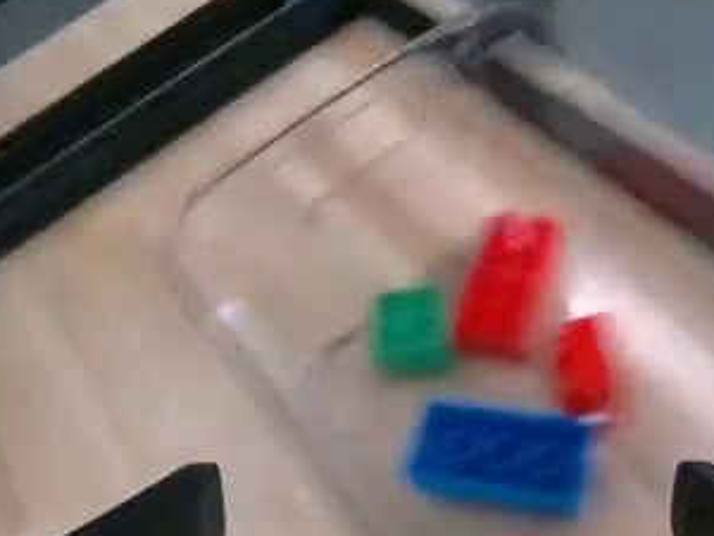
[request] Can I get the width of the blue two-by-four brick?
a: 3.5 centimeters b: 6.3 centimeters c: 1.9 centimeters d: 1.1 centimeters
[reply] a: 3.5 centimeters
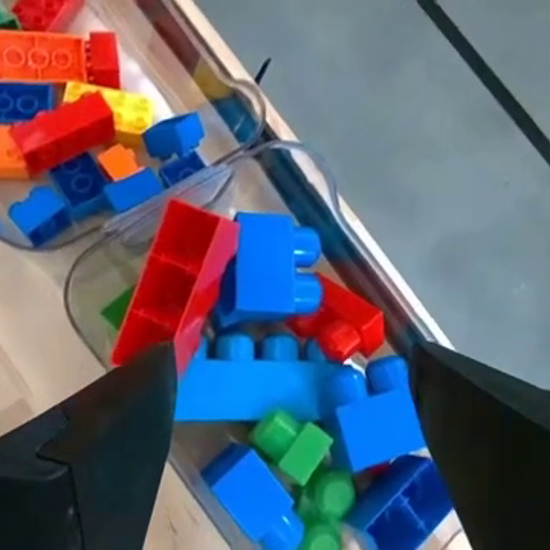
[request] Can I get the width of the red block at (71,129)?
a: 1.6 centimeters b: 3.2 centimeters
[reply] b: 3.2 centimeters
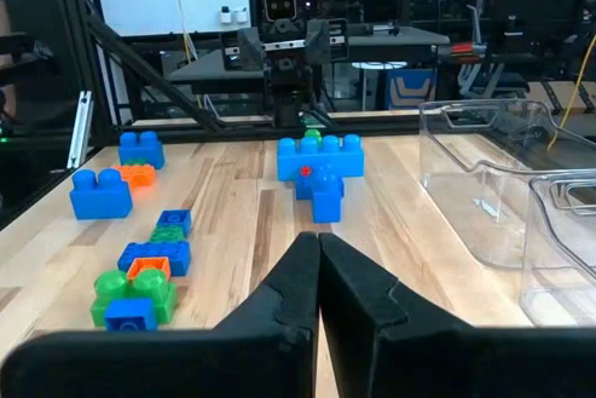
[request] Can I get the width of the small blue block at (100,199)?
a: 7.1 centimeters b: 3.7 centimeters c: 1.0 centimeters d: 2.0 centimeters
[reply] a: 7.1 centimeters
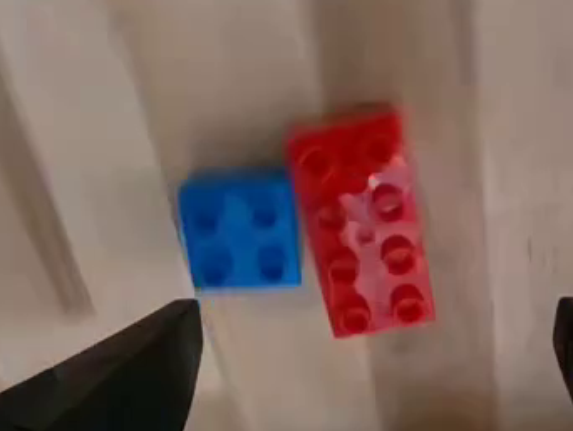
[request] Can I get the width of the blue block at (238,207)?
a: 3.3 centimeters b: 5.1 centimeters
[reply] a: 3.3 centimeters
